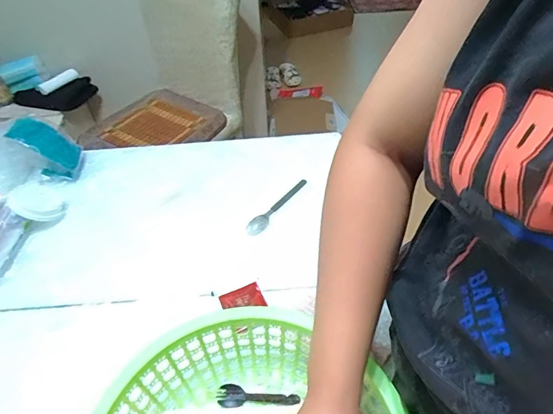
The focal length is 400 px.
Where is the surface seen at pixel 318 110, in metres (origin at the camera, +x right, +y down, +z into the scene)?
(0.221, -0.506, 2.095)

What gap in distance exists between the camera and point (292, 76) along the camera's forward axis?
2.457 m

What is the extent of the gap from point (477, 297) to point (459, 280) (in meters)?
0.022

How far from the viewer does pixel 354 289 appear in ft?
1.128

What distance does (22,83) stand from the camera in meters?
1.465

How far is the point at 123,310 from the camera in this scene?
0.620 m

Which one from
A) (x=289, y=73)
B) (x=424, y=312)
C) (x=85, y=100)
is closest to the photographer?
(x=424, y=312)

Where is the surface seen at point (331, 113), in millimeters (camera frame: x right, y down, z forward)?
(291, -492, 2110)

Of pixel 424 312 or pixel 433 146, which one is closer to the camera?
pixel 433 146

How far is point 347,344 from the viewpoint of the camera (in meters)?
0.338

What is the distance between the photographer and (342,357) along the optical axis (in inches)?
13.26

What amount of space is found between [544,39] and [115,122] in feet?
4.582

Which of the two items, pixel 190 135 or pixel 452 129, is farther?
pixel 190 135

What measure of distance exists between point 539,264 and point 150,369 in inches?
15.76

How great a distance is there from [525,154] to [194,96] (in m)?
1.434

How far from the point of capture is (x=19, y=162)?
785mm

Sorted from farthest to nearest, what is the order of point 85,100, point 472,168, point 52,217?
point 85,100 → point 52,217 → point 472,168

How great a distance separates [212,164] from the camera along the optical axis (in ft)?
2.671

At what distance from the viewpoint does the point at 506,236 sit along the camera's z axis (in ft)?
0.686

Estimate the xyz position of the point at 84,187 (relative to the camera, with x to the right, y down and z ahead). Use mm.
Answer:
(-372, -37, 775)

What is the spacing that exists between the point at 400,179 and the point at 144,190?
56.6 cm

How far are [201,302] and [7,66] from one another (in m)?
1.318

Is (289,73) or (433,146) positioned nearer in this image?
(433,146)
